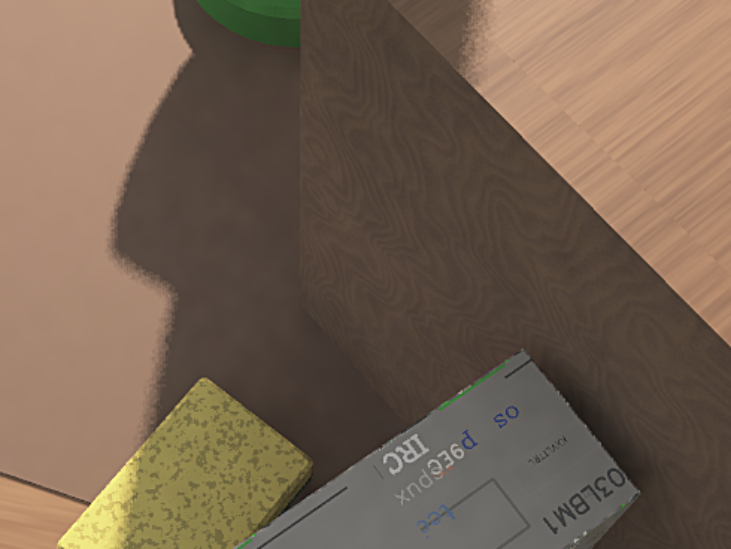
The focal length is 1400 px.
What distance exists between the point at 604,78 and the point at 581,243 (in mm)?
47

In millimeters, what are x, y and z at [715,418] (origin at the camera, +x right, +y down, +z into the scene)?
(97, 40, 396)

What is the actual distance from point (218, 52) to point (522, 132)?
39.0 centimetres

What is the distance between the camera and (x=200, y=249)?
70.2cm

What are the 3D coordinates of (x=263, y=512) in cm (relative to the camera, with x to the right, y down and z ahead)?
(-4.6, 10.6, 62.6)

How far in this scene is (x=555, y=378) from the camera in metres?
0.48

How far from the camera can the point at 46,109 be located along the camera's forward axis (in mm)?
729

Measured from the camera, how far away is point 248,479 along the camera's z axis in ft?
2.07

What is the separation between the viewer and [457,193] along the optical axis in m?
0.45

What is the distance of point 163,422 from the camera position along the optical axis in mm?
641

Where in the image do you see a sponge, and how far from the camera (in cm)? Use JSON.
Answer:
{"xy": [185, 499], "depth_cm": 62.6}

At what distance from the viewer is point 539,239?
41.8cm

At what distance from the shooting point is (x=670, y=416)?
42.0 cm
